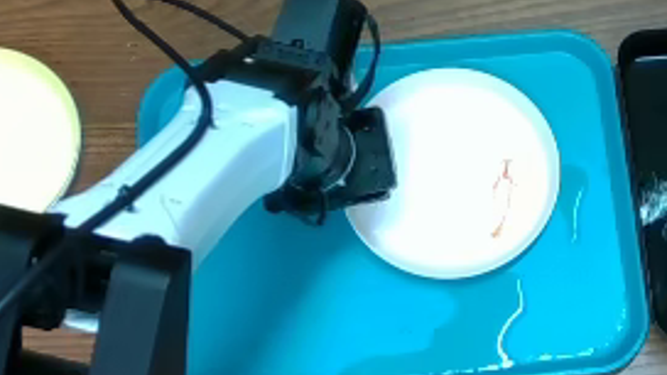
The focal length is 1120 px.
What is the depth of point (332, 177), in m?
0.799
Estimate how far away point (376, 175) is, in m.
0.832
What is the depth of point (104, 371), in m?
0.465
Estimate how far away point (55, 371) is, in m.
0.486
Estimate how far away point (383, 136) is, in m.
0.839
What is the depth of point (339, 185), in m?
0.820
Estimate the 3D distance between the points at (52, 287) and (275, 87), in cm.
19.1
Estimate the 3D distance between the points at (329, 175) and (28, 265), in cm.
33.5
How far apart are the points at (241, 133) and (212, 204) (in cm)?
5.5
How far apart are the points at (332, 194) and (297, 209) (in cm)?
2.9
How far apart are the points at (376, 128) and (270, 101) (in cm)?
21.3
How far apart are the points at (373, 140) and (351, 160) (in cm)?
3.0
